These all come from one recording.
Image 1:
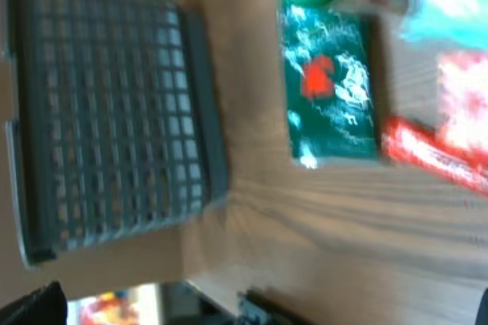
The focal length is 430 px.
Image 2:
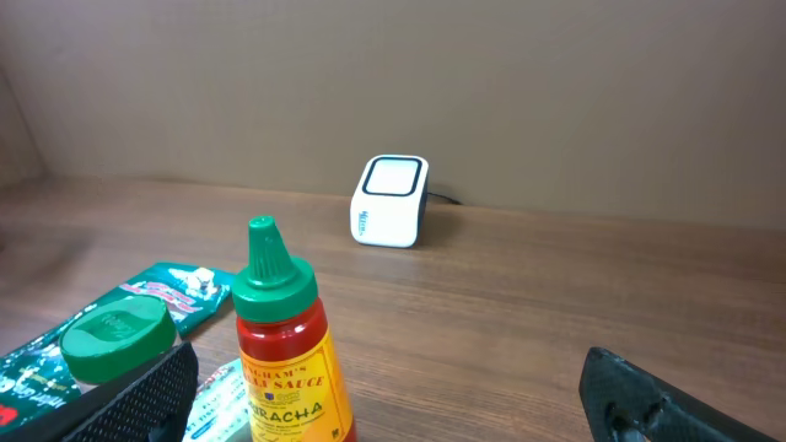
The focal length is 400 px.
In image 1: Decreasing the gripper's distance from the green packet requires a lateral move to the right.
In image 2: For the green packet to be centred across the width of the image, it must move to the right.
